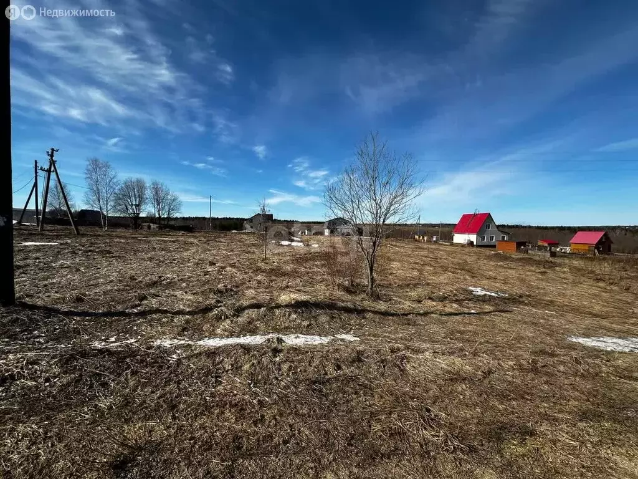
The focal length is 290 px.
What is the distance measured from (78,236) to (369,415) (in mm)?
24666

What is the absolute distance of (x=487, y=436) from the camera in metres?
2.61

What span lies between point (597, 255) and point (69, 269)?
38094 mm

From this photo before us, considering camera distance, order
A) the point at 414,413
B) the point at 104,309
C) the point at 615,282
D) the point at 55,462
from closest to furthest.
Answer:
1. the point at 55,462
2. the point at 414,413
3. the point at 104,309
4. the point at 615,282

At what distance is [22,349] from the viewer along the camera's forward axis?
12.4 ft

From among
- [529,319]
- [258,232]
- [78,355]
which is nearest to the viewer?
[78,355]

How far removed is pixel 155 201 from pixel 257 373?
69.0 metres

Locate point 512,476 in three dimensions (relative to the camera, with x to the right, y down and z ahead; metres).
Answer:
(1.43, 1.76, 2.17)

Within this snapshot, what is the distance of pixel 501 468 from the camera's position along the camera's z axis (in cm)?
224

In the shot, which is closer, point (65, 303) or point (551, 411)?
point (551, 411)

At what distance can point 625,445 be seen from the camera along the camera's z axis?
8.43ft

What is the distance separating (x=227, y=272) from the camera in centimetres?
1014

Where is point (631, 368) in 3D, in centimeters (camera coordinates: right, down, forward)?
(469, 193, 439)

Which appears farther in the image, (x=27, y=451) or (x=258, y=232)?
(x=258, y=232)

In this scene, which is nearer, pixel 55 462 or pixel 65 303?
pixel 55 462

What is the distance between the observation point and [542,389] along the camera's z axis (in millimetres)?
3531

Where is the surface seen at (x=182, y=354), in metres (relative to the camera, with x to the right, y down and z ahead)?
(-1.86, 1.57, 3.99)

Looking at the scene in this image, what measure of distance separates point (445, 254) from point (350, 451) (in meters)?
24.8

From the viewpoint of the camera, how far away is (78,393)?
3004mm

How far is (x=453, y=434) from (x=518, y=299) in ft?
28.5

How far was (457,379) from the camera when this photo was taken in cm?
371

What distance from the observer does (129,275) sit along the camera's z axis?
27.7 ft

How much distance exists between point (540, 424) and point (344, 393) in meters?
1.89
